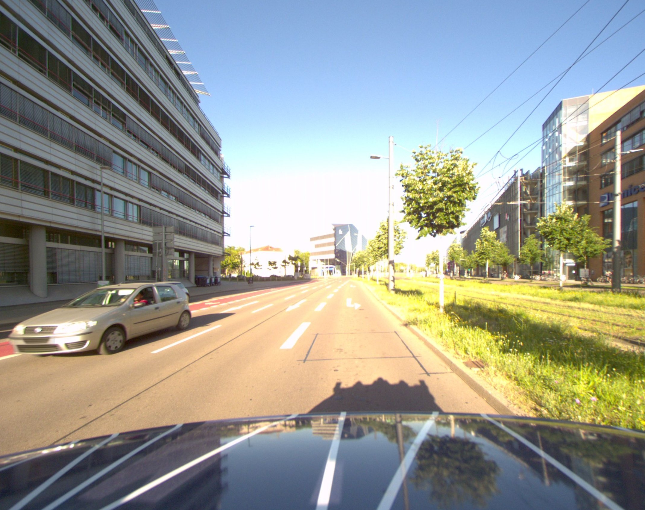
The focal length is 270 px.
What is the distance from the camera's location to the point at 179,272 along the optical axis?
3217 cm

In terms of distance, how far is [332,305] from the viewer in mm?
14016

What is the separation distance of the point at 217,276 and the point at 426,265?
45.7 m

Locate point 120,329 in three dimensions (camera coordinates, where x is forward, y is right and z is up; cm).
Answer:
(616, -432, -164)

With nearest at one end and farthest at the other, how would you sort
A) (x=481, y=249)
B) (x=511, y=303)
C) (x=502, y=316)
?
(x=502, y=316) → (x=511, y=303) → (x=481, y=249)

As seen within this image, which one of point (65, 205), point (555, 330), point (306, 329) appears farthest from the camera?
point (65, 205)

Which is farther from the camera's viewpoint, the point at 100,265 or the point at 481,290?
the point at 481,290

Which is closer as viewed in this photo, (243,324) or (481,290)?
(243,324)

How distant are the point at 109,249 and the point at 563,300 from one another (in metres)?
30.5

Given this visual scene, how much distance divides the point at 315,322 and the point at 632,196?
153 feet

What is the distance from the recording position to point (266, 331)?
321 inches

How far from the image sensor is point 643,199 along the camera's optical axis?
30.6 metres

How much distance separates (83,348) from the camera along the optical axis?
546 cm

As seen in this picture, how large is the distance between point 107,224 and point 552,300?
2921 centimetres

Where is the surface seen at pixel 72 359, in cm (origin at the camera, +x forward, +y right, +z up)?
(630, -545, -231)

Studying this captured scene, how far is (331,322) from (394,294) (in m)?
7.76

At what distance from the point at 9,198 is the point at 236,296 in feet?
41.1

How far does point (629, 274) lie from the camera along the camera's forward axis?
106 ft

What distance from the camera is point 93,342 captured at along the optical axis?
560 cm

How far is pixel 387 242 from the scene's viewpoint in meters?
19.1

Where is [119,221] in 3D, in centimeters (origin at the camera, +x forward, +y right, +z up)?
(2125, -1457, 230)

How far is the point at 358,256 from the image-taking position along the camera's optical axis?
54.5 meters

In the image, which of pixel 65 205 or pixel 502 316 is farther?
pixel 65 205
